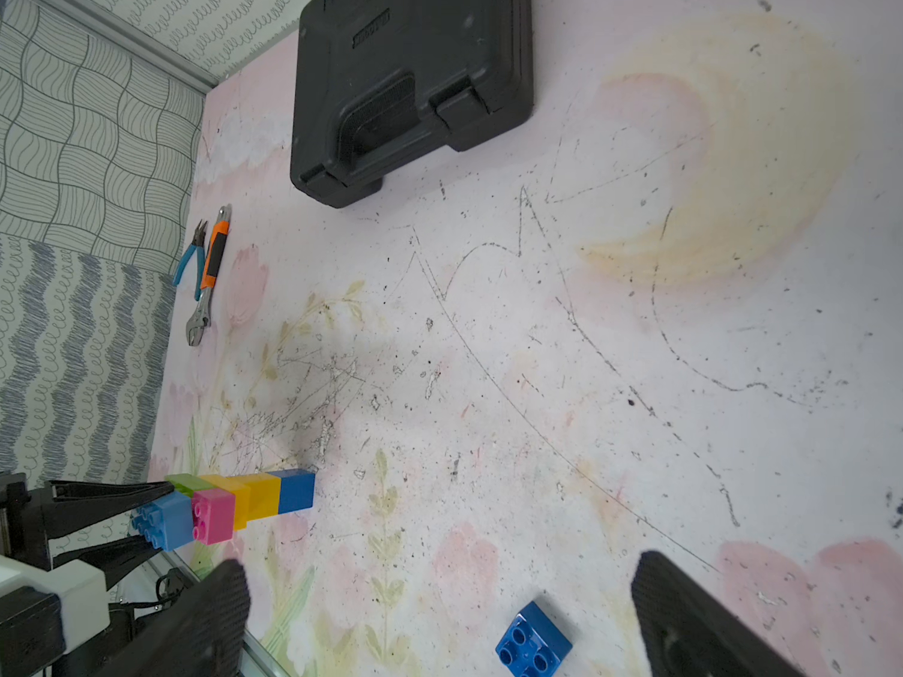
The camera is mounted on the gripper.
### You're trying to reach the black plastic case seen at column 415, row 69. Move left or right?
Left

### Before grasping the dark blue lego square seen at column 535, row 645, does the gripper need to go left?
No

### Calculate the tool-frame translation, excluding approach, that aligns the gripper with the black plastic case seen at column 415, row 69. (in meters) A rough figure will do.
Left 0.02 meters, then up 0.13 meters

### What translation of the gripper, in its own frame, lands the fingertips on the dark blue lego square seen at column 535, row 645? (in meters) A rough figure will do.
Right 0.06 meters, then down 0.17 meters, then forward 0.08 meters

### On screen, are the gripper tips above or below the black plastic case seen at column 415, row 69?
Below

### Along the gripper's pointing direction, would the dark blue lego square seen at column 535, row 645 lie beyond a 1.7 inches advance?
Yes

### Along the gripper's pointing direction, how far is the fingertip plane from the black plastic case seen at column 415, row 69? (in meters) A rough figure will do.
0.28 meters

